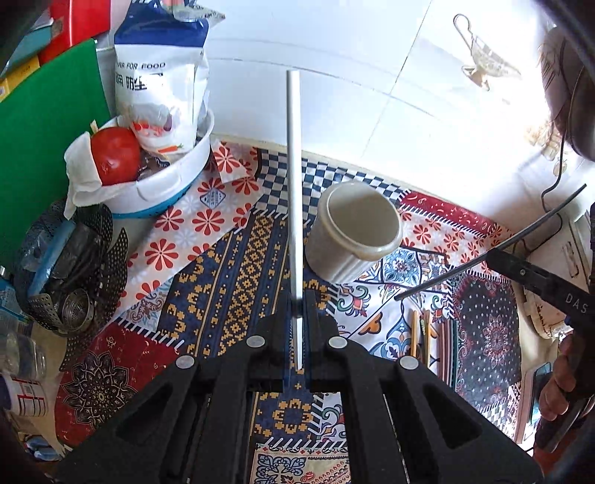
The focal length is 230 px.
Camera distance of pixel column 266, row 424?
Answer:
17.9 centimetres
Tell me the distance from the camera to pixel column 225, row 427.
Answer:
4.1 centimetres
Pixel column 314, row 331 and pixel column 408, row 209: which one is nearer to the camera?
Answer:
pixel column 314, row 331
So how far away from us is pixel column 397, row 316 in this picture?
Answer:
27.0 centimetres
